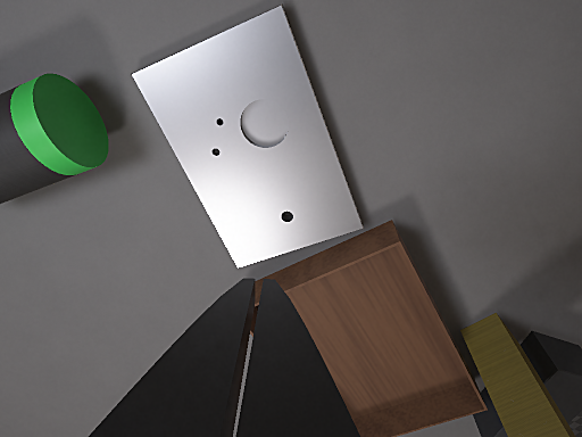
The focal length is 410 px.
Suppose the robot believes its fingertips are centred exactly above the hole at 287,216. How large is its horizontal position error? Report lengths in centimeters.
4.5
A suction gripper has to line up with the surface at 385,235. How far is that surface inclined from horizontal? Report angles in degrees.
90
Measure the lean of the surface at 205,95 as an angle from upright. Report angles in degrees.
90
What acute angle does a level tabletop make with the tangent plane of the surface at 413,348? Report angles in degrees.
0
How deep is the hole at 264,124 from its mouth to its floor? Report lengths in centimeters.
0.4
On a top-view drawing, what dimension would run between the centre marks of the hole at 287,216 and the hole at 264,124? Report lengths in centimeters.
6.7
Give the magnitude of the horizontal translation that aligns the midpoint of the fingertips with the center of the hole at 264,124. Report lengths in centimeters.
2.4
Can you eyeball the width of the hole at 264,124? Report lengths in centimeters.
3.1
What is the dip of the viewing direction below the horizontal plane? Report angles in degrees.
62
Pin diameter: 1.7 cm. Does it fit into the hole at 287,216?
No
